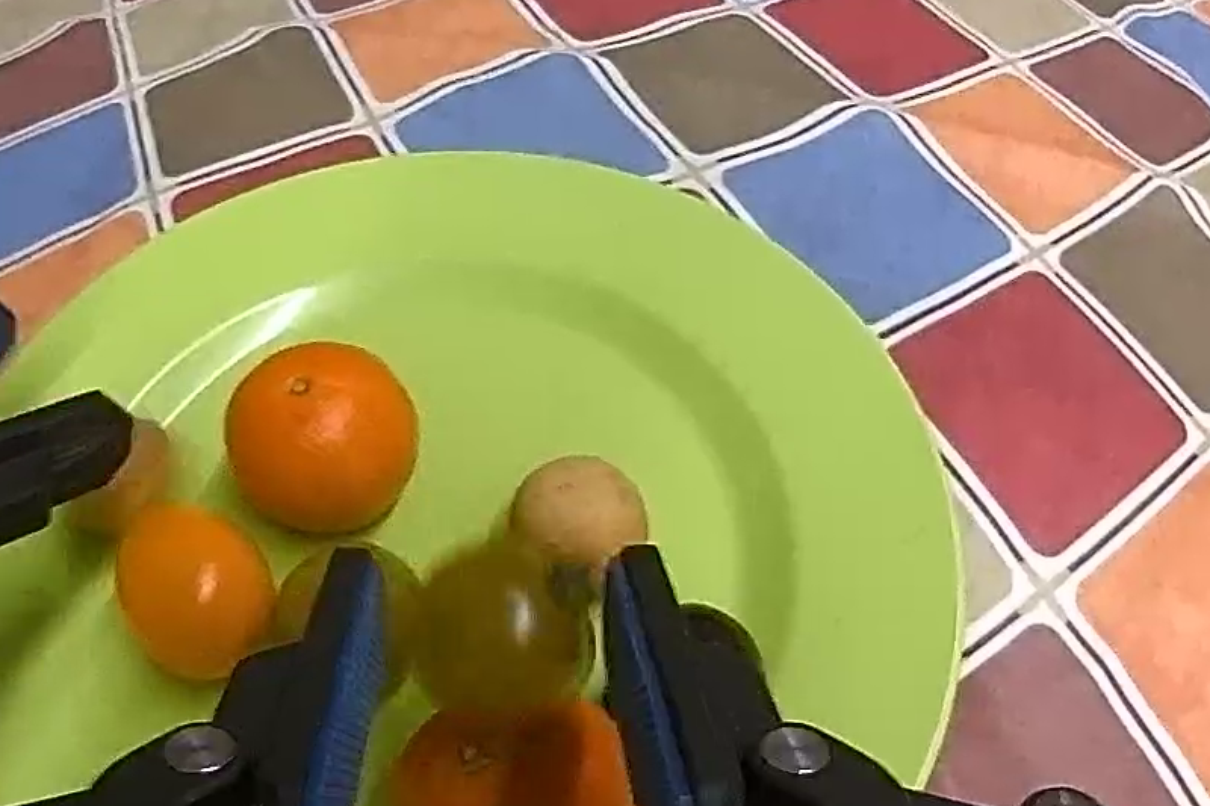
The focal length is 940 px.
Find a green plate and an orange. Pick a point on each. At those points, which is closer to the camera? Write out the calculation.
Green plate: pixel (551, 307), depth ≈ 22.7 cm
Orange: pixel (324, 430), depth ≈ 17.6 cm
Compare the depths: 17.6 < 22.7
Answer: orange
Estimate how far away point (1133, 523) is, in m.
0.180
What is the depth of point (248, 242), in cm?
23.8
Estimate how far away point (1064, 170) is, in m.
0.262
